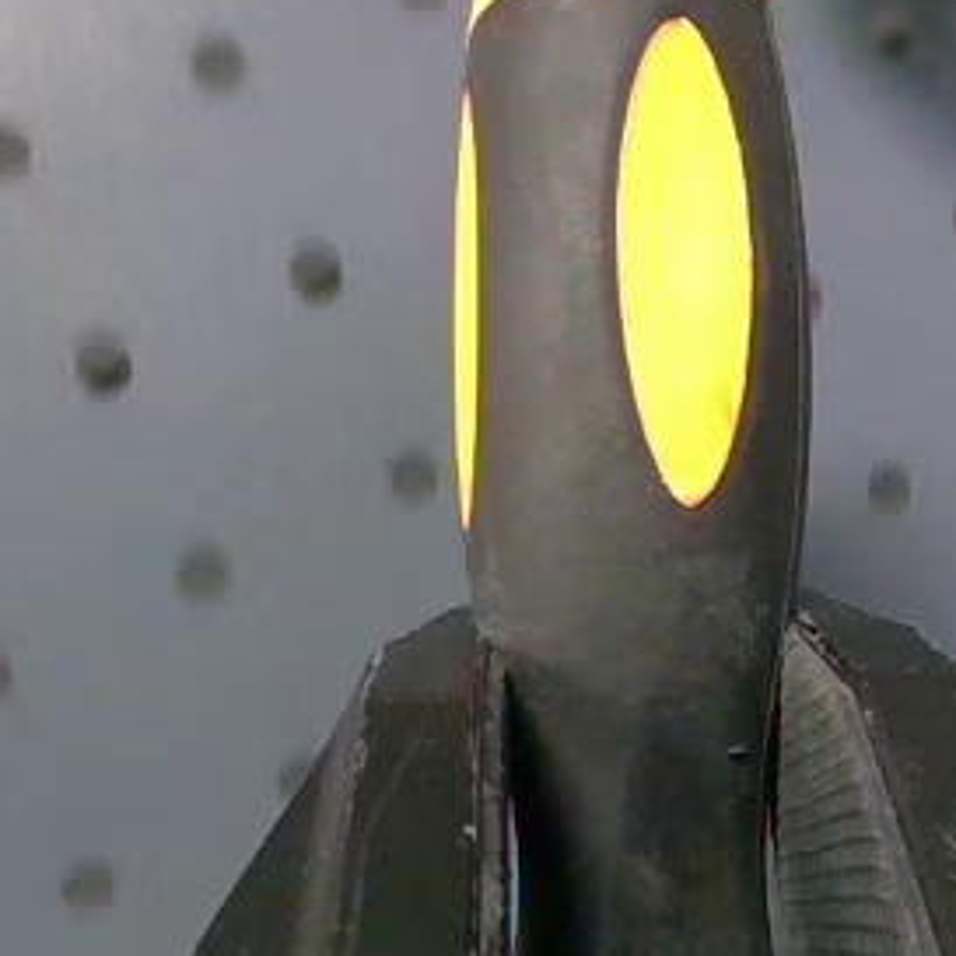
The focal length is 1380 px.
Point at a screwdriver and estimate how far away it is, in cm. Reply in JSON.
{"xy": [632, 271], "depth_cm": 8.7}
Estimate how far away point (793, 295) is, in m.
0.09
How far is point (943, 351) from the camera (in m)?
0.16
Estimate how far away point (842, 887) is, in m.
0.08
